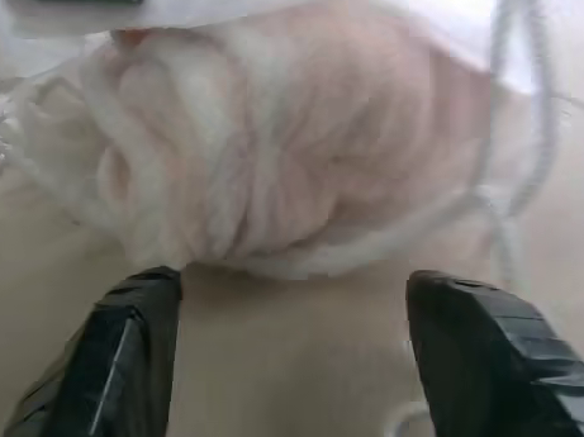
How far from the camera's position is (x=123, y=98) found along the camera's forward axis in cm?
12.1

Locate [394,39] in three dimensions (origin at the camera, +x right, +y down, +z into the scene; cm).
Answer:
(2.4, -4.3, 12.5)

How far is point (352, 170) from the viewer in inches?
5.41

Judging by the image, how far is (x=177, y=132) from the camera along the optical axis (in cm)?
11.6

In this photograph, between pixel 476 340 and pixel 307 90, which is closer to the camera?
pixel 476 340

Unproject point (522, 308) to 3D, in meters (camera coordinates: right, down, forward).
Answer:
(0.033, 0.013, 0.076)

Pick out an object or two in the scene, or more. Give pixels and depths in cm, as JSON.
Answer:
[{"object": "towel", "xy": [260, 151], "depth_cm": 11.9}]

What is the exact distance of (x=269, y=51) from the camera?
0.366 ft

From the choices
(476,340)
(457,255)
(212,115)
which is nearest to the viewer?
(476,340)

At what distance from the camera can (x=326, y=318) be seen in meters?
0.140

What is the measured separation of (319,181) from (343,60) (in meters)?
0.031

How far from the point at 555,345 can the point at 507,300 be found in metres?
0.010

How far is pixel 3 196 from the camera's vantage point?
0.599ft

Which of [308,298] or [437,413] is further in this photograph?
[308,298]

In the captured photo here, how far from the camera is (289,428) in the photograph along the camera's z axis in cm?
11.6

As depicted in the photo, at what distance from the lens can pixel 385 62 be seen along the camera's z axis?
12.3cm

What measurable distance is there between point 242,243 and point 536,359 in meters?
0.077

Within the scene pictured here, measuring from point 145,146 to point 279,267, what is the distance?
5.3 centimetres
